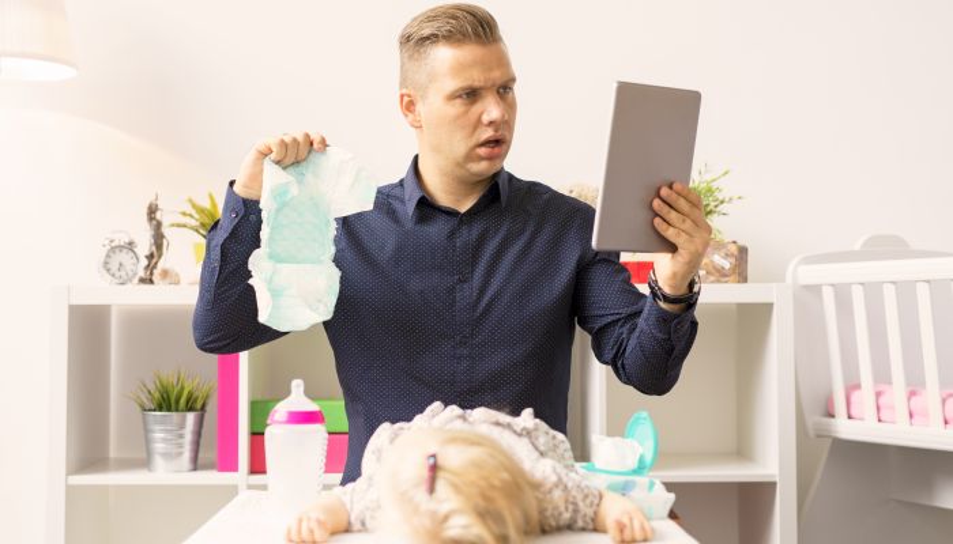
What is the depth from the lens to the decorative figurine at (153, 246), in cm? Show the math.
Edges: (158, 194), (148, 284)
Actual size parallel to the image plane ~ 20.7 cm
Apparent size = sqrt((158 - 148)**2 + (284 - 194)**2) = 91 px
Focal length ~ 1100 px
Distance from the camera = focal length * actual size / apparent size = 1100 * 20.7 / 91 = 250.2 cm
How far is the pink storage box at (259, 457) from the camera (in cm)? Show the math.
Edges: (249, 453), (346, 453)
Actual size parallel to the image plane ~ 21.6 cm
Apparent size = 346 - 249 = 97 px
Distance from the camera = focal length * actual size / apparent size = 1100 * 21.6 / 97 = 244.9 cm
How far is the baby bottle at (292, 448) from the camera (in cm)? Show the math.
Edges: (300, 379), (289, 517)
Actual size parallel to the image plane ~ 18.3 cm
Apparent size = sqrt((300 - 289)**2 + (517 - 379)**2) = 138 px
Distance from the camera = focal length * actual size / apparent size = 1100 * 18.3 / 138 = 145.9 cm
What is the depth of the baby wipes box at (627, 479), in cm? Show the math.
Edges: (638, 410), (676, 519)
Actual size parallel to the image plane ~ 14.6 cm
Apparent size = sqrt((676 - 638)**2 + (519 - 410)**2) = 115 px
Distance from the camera = focal length * actual size / apparent size = 1100 * 14.6 / 115 = 139.7 cm
